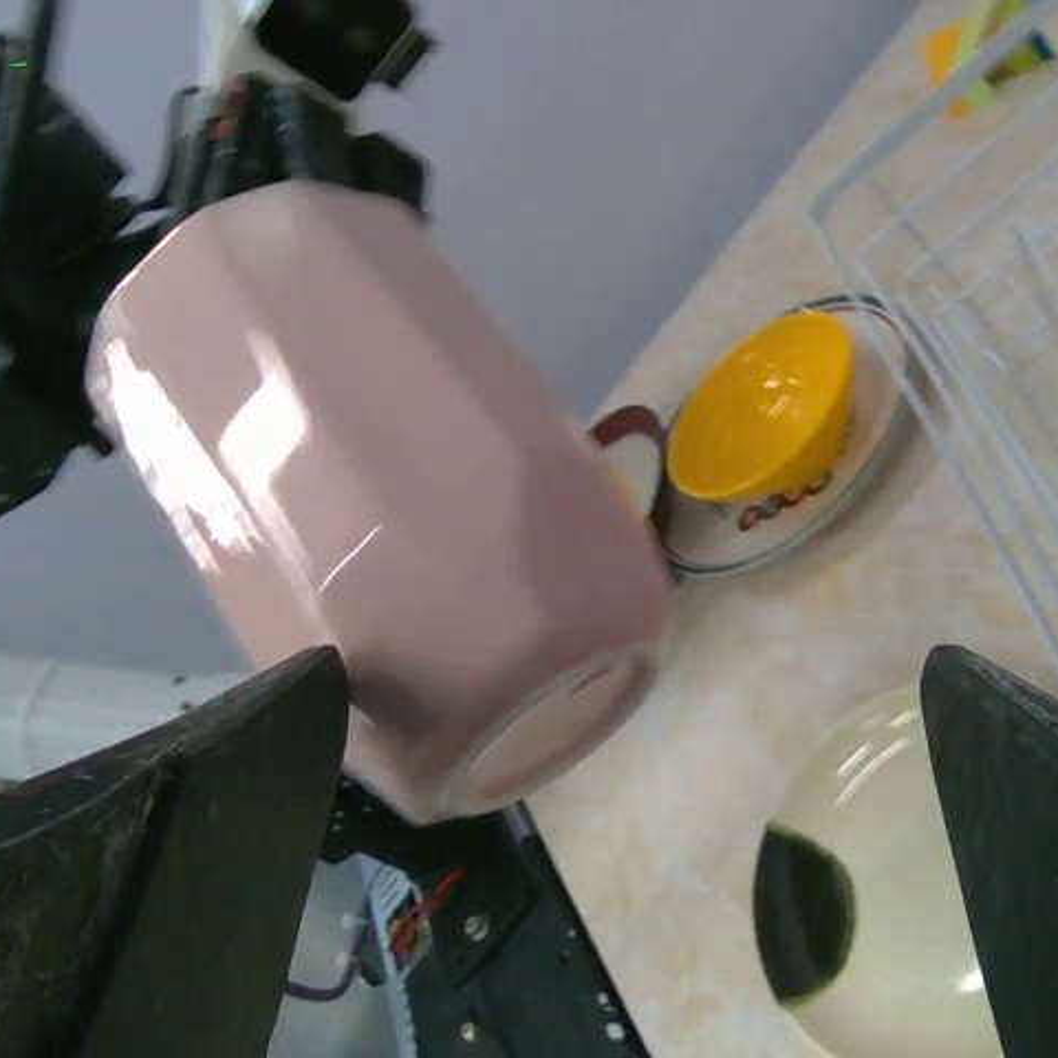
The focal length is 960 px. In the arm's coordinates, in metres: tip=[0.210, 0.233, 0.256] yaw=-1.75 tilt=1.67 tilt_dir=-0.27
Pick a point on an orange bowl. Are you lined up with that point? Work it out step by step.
Orange bowl: at (763, 406)
Going straight down, the gripper lands at: (636, 666)
Offset right in the image ≈ -0.076 m (measured parallel to the ground, though from here the point appears right of the landing spot)
Offset up in the image ≈ 0.360 m
Image right, in the arm's axes = (cos(yaw), sin(yaw)) = (cos(-1.75), sin(-1.75)) = (-0.178, -0.984)
Image up, in the arm's axes = (-sin(yaw), cos(yaw)) = (0.984, -0.178)
Move = offset right * image right + offset up * image up = -0.076 * (-0.178, -0.984) + 0.360 * (0.984, -0.178) = (0.368, 0.011) m
Target = tip + move = (0.210, 0.233) + (0.368, 0.011) = (0.578, 0.244) m
Length of the move = sqrt(0.368^2 + 0.011^2) = 0.368 m
Lined up (within 0.02 m)? 0.368 >= 0.02, so no
